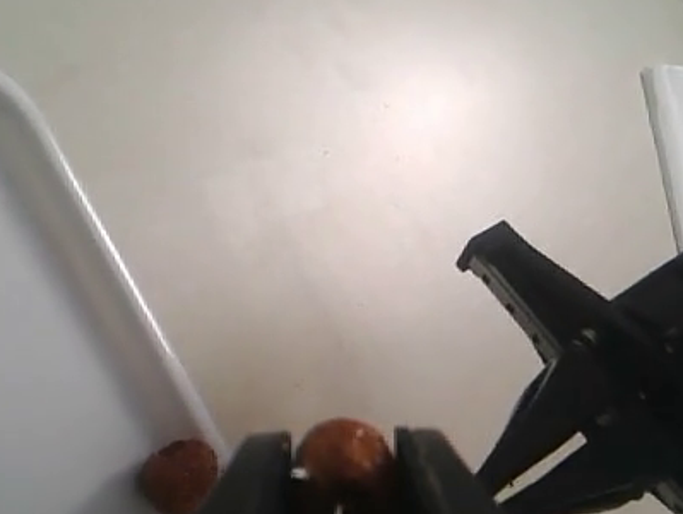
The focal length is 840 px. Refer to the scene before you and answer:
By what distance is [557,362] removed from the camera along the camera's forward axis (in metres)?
0.231

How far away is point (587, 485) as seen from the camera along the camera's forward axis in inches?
8.67

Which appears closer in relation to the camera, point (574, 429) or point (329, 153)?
point (574, 429)

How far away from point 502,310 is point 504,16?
19.3cm

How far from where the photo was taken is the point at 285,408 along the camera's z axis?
0.335 metres

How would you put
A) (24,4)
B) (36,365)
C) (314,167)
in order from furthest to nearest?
(314,167), (24,4), (36,365)

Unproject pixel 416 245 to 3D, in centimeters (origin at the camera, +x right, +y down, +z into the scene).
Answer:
(3.8, -0.6, 42.3)

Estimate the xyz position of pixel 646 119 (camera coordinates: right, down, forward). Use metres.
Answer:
(0.246, -0.111, 0.688)

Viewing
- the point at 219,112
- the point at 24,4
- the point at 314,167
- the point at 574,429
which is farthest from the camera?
the point at 314,167

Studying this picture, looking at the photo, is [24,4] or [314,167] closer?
[24,4]

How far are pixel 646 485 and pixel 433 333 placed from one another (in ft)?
0.673

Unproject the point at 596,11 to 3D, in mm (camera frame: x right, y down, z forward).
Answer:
(194, -187, 650)

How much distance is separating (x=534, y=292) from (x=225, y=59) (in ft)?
0.573

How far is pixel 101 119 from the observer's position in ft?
0.972

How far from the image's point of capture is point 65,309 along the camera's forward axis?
0.882 feet

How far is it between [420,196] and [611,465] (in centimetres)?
23.1

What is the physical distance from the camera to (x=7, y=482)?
24.5 centimetres

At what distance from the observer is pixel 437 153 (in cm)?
45.1

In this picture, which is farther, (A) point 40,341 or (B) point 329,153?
(B) point 329,153

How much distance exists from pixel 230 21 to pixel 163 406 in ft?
0.538

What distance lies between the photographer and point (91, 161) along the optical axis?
289 mm

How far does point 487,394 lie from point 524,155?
162mm

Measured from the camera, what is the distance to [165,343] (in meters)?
0.288
